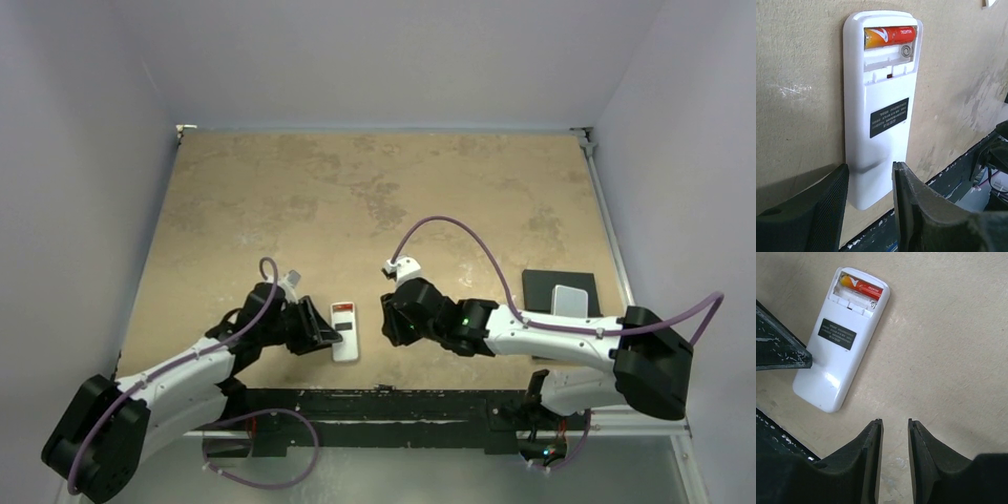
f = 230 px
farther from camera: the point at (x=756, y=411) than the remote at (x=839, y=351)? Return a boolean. True
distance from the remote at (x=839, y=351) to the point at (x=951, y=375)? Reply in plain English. Just about 10 centimetres.
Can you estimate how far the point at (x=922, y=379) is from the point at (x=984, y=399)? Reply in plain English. Just about 6 centimetres.
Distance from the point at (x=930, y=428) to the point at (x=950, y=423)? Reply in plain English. approx 2 centimetres
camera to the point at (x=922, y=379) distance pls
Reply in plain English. Around 21 centimetres.
